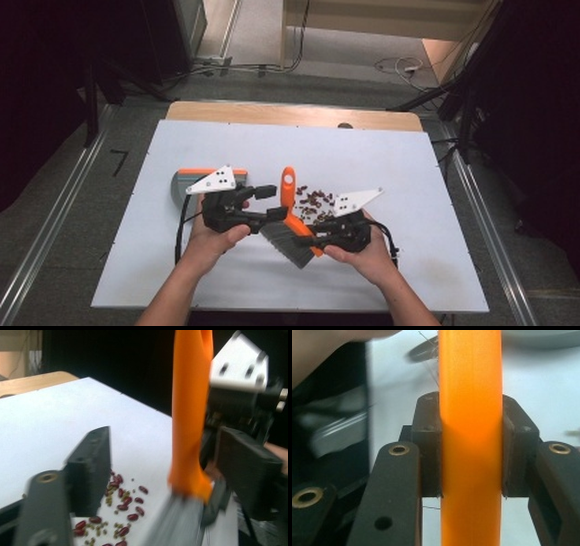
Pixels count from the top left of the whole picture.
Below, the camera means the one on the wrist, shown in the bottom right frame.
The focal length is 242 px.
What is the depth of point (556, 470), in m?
0.063
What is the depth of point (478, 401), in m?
0.079
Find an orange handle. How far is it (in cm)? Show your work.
Location: (469, 353)
Edge pixels: (439, 415), (501, 415)
Size in the image = 501 - 439 = 62 px
Physical size ≈ 2.1 cm
Depth = focal length * physical size / size in the image = 242 * 2.1 / 62 = 8.2 cm
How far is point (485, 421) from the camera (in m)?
0.080
